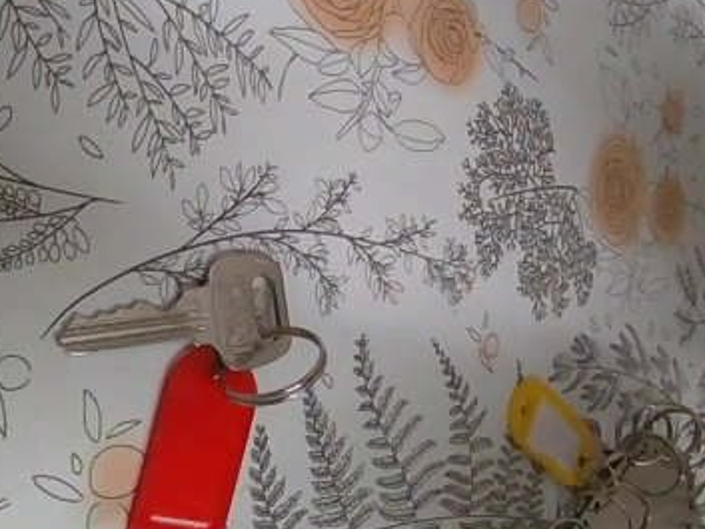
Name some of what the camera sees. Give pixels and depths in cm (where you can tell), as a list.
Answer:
- keyring (638,484)
- red tag (188,458): 15.5 cm
- yellow tag (552,424): 26.1 cm

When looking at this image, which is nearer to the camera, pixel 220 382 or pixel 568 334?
pixel 220 382

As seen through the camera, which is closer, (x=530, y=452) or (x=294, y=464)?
(x=294, y=464)

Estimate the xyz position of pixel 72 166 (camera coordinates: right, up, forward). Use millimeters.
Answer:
(-52, 18, 141)

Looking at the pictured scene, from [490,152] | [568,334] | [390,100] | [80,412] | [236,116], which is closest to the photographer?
[80,412]

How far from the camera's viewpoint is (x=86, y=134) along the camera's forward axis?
143 millimetres

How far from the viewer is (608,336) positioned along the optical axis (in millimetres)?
290

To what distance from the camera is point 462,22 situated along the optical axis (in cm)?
22.5

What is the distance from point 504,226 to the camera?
0.241 metres

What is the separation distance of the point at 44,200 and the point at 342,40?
8.7cm

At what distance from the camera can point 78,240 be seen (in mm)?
142

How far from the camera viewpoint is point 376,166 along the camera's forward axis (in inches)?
7.87

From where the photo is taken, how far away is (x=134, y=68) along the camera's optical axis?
0.492 ft

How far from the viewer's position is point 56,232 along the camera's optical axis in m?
0.138

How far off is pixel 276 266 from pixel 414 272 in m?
0.050

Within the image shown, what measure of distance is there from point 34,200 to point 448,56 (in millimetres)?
127

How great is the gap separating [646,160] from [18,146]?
24.2cm

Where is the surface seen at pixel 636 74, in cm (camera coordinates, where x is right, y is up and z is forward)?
(10.3, 6.9, 30.0)
